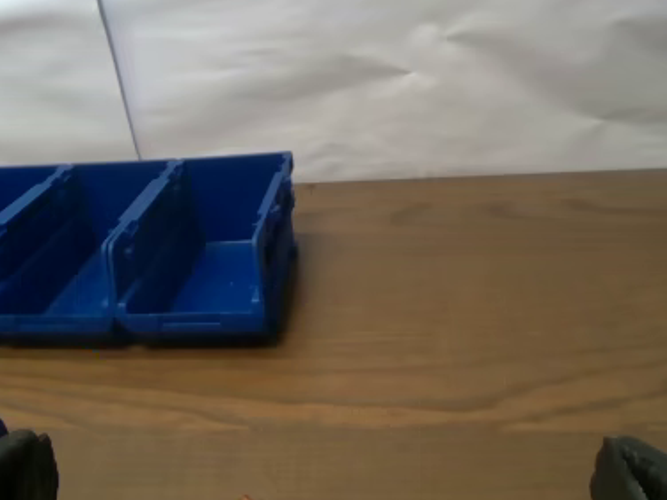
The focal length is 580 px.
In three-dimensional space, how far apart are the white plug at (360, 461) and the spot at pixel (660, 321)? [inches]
I can't answer that: there isn't a white plug in the photo.

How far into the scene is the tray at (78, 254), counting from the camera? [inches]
Somewhere near 19.3 in.

